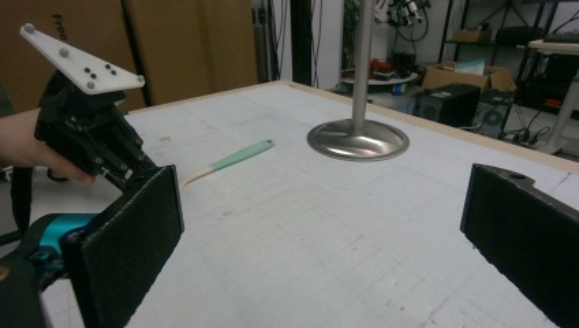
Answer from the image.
Input: Please report the distance between the lens and point (251, 164). Give it in centimetres. Digits only.
Output: 38.4
Input: Compare the depth of the spatula located at (235, 156) and point (314, 187). Which is farther?
Output: spatula located at (235, 156)
Input: quick check: point (201, 179) or point (419, 70) closer to cam?
Output: point (201, 179)
Input: the depth at point (478, 63) (centimetres)? Digits only.
Output: 238.4
Input: Distance of point (564, 79) from the lens (centimetres)? Digits only.
Output: 226.2
Input: how far away is point (104, 84) from the camera in this shot
Give it in centimetres. Digits only.
Output: 25.5
